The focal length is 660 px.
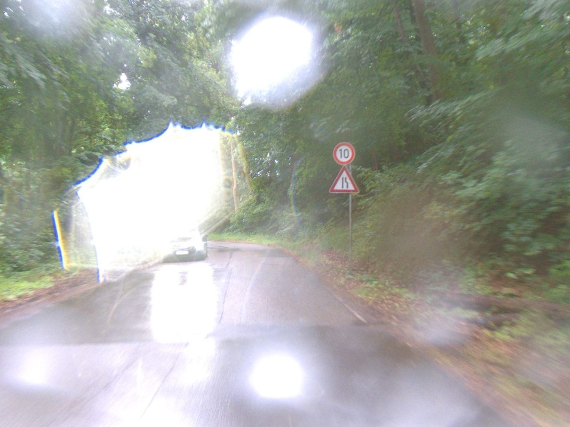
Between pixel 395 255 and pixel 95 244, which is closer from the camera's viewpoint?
pixel 395 255

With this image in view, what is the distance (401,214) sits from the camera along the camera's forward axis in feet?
71.5

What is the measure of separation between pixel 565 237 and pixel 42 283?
12074mm

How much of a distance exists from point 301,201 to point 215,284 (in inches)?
1371

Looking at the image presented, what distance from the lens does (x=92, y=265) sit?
942 inches

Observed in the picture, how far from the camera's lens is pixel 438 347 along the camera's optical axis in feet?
26.4

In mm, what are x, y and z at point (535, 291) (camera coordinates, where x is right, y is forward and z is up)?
(4526, 11967, -1342)

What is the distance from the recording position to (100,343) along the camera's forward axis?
27.2 feet

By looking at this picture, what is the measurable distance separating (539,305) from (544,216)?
5004mm

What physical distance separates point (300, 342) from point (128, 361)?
7.70 ft

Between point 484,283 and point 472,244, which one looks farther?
point 472,244

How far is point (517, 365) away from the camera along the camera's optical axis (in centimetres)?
692

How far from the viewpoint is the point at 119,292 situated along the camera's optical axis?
14.5 meters

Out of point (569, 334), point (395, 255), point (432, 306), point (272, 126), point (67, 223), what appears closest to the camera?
point (569, 334)

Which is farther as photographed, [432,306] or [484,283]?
[484,283]

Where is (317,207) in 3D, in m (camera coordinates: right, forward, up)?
(2.31, 47.07, 0.39)

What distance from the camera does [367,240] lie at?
25.6 metres

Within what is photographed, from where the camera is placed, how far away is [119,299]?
42.8 ft

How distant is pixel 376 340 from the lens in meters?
8.55

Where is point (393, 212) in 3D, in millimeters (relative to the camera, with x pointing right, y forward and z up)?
(3591, 21850, 23)

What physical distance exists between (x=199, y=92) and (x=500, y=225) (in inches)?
1161

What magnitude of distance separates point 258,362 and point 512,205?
24.7 feet

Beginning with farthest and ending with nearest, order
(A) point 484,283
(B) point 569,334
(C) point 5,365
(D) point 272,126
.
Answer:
(D) point 272,126
(A) point 484,283
(B) point 569,334
(C) point 5,365
